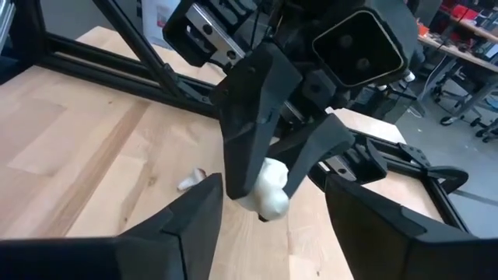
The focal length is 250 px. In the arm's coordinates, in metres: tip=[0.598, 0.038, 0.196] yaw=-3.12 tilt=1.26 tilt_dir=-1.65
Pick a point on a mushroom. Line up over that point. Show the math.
Mushroom: at (265, 187)
Going straight down, the gripper lands at: (268, 198)
Error right in the image ≈ -0.002 m
Error up in the image ≈ 0.005 m
Image right, in the arm's axes = (cos(yaw), sin(yaw)) = (cos(-3.12), sin(-3.12)) = (-1.000, -0.022)
Image up, in the arm's axes = (-sin(yaw), cos(yaw)) = (0.022, -1.000)
Move = error right × image right + error up × image up = -0.002 × (-1.000, -0.022) + 0.005 × (0.022, -1.000) = (0.002, -0.005) m
New position = tip + move = (0.598, 0.038) + (0.002, -0.005) = (0.600, 0.033) m
Length of the move = √(0.002² + (-0.005)²) = 0.005 m
Lined up to begin with (within 0.02 m)? 0.005 < 0.02, so yes
